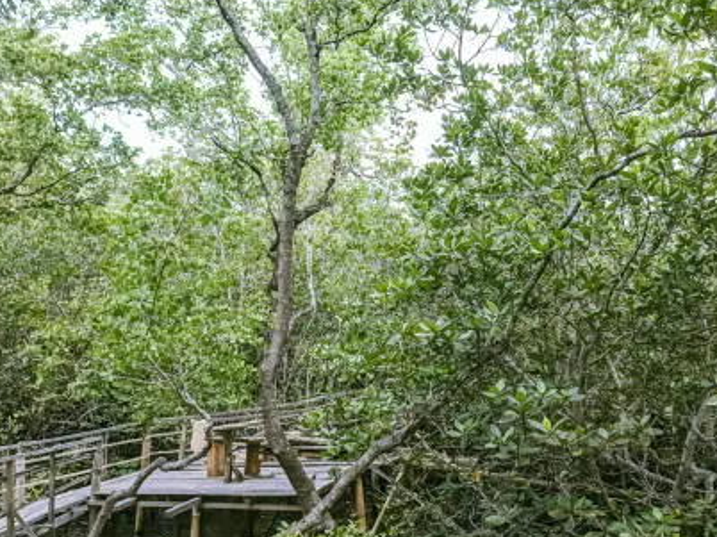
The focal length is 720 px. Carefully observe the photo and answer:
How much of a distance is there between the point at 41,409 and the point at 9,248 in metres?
3.62

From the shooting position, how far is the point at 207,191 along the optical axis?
11481mm

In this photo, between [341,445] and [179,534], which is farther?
[179,534]

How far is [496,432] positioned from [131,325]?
255 inches

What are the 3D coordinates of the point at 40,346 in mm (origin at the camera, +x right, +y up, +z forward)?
(-6043, -1486, 13971)

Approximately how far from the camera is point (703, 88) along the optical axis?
14.5 ft

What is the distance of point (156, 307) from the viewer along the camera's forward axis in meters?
8.77

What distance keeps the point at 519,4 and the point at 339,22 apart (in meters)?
2.70

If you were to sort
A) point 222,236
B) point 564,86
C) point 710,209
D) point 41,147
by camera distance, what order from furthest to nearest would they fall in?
point 222,236
point 41,147
point 564,86
point 710,209

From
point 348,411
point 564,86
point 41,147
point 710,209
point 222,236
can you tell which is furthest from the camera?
point 222,236

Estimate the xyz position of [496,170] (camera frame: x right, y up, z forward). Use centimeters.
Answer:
(99, 70, 506)

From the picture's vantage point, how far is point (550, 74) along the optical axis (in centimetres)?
496

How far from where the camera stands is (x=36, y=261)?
53.2ft

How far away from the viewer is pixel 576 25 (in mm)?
5029

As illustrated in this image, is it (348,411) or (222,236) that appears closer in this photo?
(348,411)

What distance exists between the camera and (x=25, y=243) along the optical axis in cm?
1580

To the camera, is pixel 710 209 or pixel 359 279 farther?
pixel 359 279

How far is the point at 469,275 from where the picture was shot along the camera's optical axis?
4.51m

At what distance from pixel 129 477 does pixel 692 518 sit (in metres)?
10.5

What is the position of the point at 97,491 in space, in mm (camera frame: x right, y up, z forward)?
(-3635, -3107, 10249)

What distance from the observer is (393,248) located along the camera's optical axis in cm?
512

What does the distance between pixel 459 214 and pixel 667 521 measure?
2268 mm

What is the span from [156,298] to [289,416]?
376 cm
